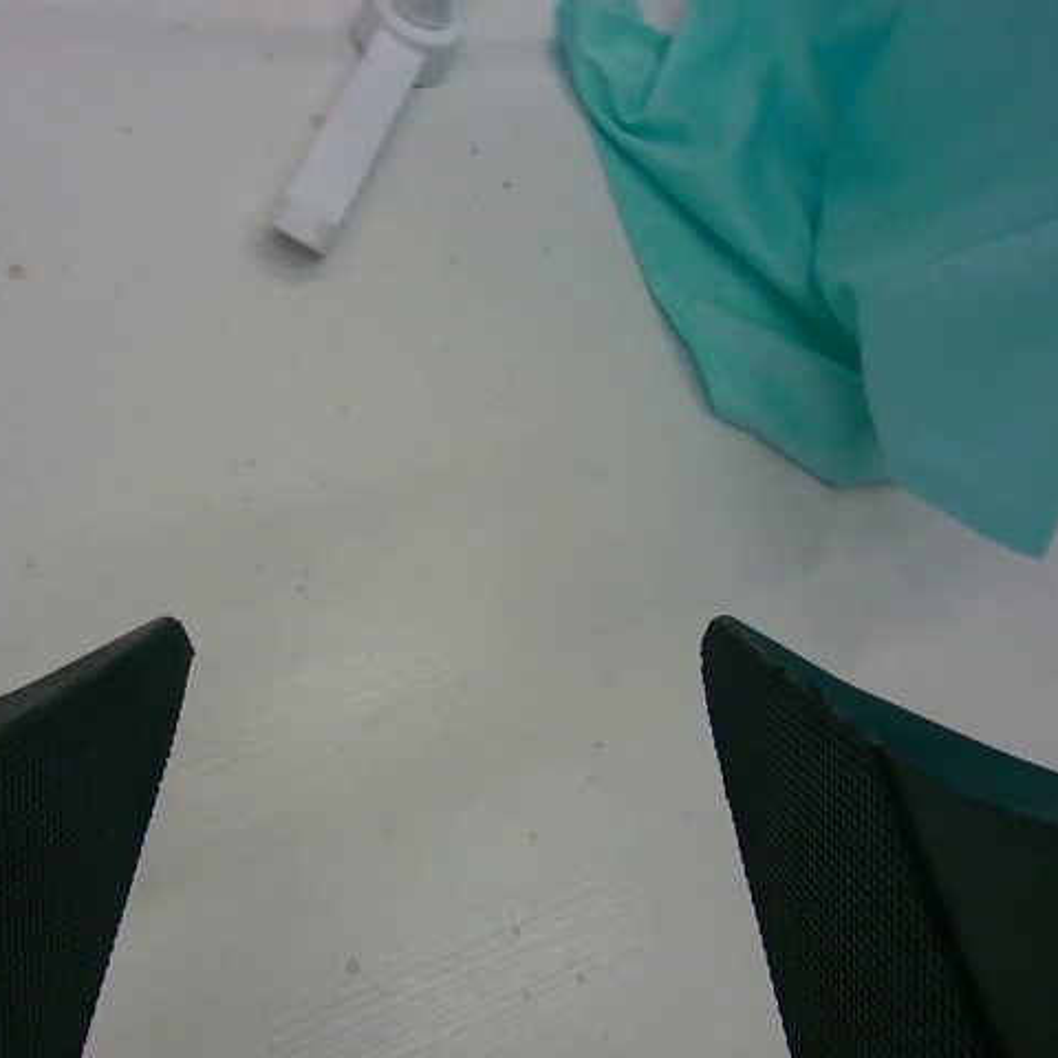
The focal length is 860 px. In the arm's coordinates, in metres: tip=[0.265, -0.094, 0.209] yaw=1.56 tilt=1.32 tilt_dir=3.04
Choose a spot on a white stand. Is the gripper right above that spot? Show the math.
White stand: at (411, 38)
Spot straight below the gripper: (268, 830)
Error right in the image ≈ 0.028 m
Error up in the image ≈ 0.411 m
Image right, in the arm's axes = (cos(yaw), sin(yaw)) = (cos(1.56), sin(1.56)) = (0.011, 1.000)
Image up, in the arm's axes = (-sin(yaw), cos(yaw)) = (-1.000, 0.011)
Move = error right · image right + error up · image up = 0.028 · (0.011, 1.000) + 0.411 · (-1.000, 0.011) = (-0.411, 0.033) m
New position = tip + move = (0.265, -0.094) + (-0.411, 0.033) = (-0.146, -0.061) m
Distance to move = √((-0.411)² + 0.033²) = 0.412 m
Lined up (within 0.02 m)? 0.412 ≥ 0.02, so no
